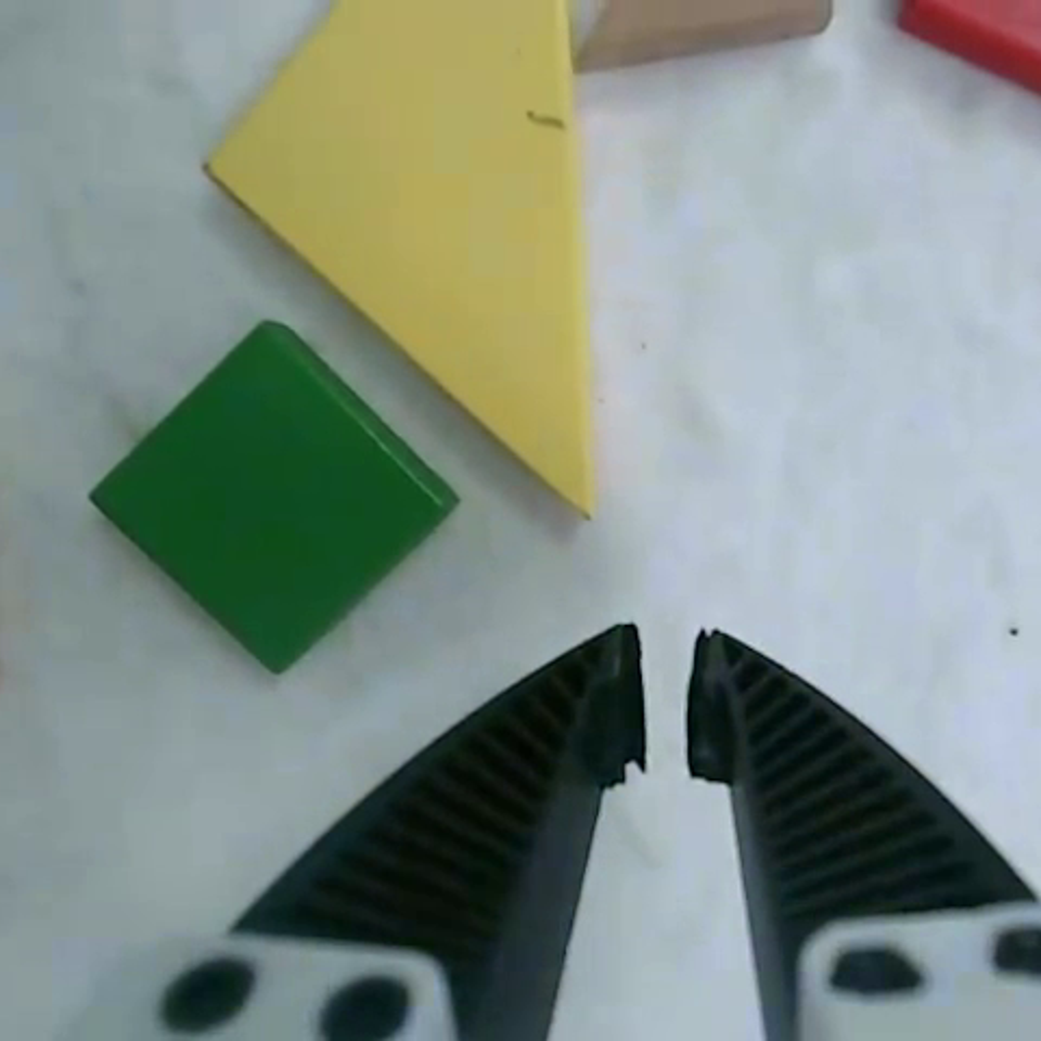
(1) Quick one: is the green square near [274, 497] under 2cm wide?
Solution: no
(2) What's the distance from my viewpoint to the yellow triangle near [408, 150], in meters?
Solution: Around 0.13m.
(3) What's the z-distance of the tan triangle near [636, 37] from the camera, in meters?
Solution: It's about 0.12m away.
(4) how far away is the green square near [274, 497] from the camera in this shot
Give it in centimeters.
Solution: 13cm, roughly.
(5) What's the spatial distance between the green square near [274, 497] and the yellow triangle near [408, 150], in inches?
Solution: It's about 2in.
